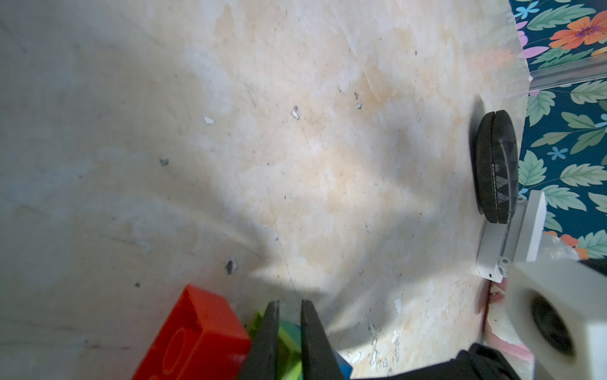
distance from camera to the lime-green brick located at (288, 358)? -> 6.3 cm
